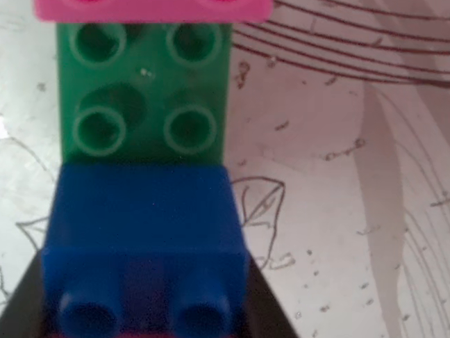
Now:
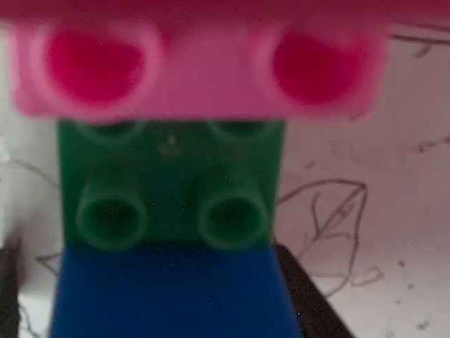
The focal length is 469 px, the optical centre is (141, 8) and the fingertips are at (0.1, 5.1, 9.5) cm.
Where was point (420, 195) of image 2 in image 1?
[325, 195]
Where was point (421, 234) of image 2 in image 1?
[325, 229]
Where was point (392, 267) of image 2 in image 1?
[301, 255]
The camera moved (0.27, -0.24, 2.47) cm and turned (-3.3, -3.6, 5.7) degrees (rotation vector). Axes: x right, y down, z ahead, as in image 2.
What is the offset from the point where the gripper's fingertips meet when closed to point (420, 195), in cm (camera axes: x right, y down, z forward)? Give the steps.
Same point in image 1: (325, 195)
Lens distortion: small
With the camera's turn undone = (325, 195) rotated by (3.3, 3.6, -5.7) degrees = (372, 149)
Shift in x = 372 - 420 = -48 px
Pixels from centre = 372 - 141 = 231 px
Depth = (focal length × move right - pixels from centre × move ahead) / shift = (469 × 0.27 - 231 × 2.47) / (-48) = (126.63 - 570.57) / (-48) = -443.94 / (-48) = 9.2 cm
Right of the camera ≈ 5.5 cm
Down from the camera ≈ 3.4 cm
Offset = (right, down, depth) - fingertips = (5.5, 3.4, 9.2) - (0.1, 5.1, 9.5) = (5.4, -1.7, -0.3) cm
Would closing now pinch that exact spot? no
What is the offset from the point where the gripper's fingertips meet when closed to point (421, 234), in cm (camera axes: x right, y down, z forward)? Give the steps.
Same point in image 1: (325, 229)
Lens distortion: small, but non-square pixels can throw off triangulation
Depth ≈ 9.6 cm
Right of the camera ≈ 5.7 cm
Down from the camera ≈ 4.3 cm
Offset = (right, down, depth) - fingertips = (5.7, 4.3, 9.6) - (0.1, 5.1, 9.5) = (5.6, -0.8, 0.1) cm
Would closing now pinch that exact spot? no
